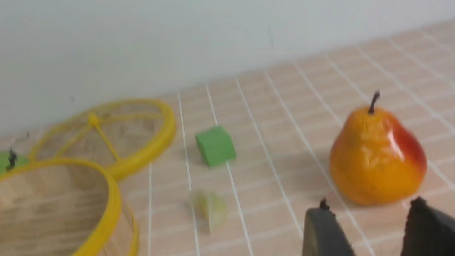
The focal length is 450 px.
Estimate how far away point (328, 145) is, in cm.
52.3
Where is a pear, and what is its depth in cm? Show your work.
Pixel: (378, 160)
Edge pixels: (344, 123), (405, 198)
Span in the image = sqrt((405 - 344)**2 + (198 - 123)**2) = 97 px
Real span ~ 8.4 cm
Distance = focal length * real span / span in the image = 450 * 8.4 / 97 = 39.0 cm
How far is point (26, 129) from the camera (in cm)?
79.7
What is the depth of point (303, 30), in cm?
72.1
